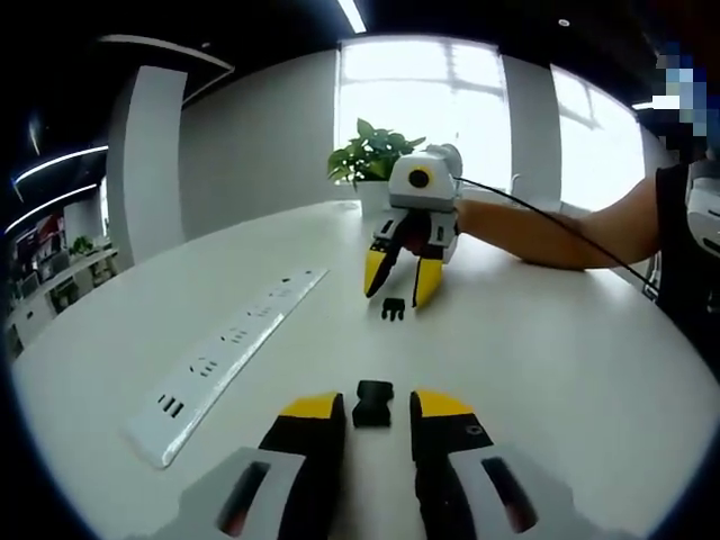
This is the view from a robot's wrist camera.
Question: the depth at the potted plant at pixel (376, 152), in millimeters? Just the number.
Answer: 754

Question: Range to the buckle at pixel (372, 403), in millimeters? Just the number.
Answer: 118

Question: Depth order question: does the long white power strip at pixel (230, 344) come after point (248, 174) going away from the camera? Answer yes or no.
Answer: no

